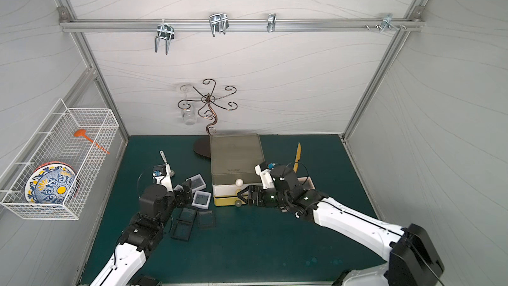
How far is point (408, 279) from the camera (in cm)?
42.5
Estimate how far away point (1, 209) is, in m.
0.547
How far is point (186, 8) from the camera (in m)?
0.798
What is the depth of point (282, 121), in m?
1.204
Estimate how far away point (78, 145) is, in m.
0.767
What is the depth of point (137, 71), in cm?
97.4
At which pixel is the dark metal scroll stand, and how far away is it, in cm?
(206, 111), 86.0 cm
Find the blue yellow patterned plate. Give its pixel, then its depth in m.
(54, 183), 0.639 m
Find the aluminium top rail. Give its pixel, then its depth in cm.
(67, 25), 78.7 cm
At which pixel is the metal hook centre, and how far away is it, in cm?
(218, 21), 78.2 cm
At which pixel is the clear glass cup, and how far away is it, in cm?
(189, 119), 105.5 cm
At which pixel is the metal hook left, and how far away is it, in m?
(167, 31), 0.801 m
